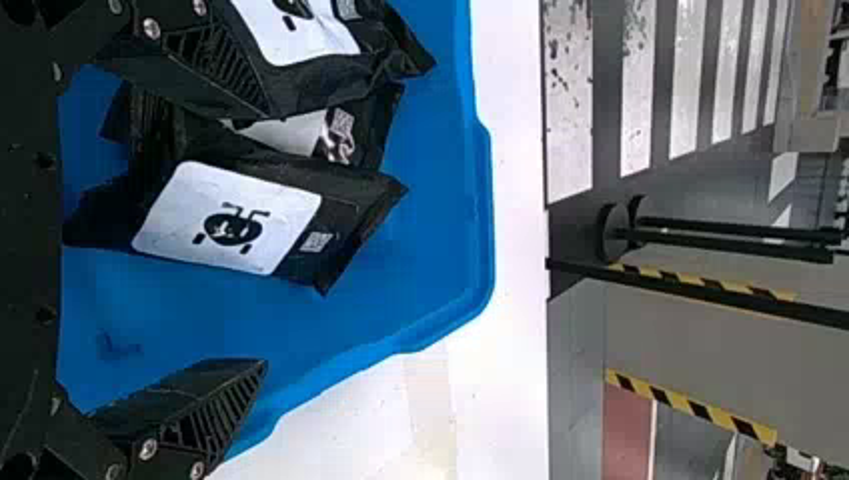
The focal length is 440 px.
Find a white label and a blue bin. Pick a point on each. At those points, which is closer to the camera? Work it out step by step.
White label: pixel (229, 221), depth ~ 18.7 cm
Blue bin: pixel (157, 315), depth ~ 21.1 cm
Compare the depths: 18.7 < 21.1
Answer: white label
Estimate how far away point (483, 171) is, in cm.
26.8
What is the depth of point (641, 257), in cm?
240.1
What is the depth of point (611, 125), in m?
2.185
